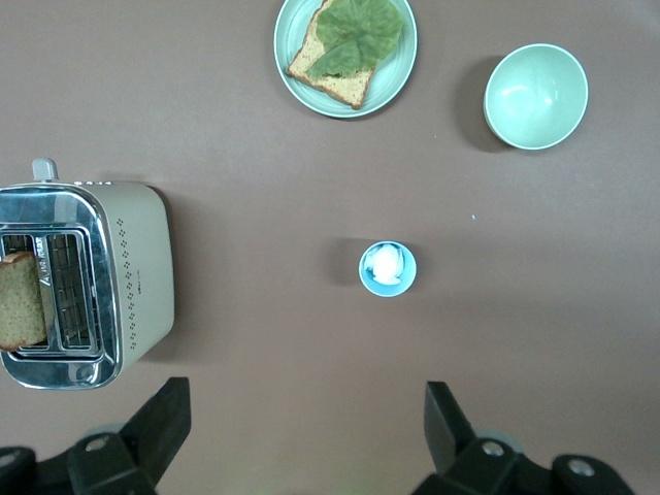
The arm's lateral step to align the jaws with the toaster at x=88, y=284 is 28.1cm left.
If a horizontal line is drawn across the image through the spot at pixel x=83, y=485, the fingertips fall above it.
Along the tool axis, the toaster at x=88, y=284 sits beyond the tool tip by 30.6cm.
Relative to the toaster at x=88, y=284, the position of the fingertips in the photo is lower.
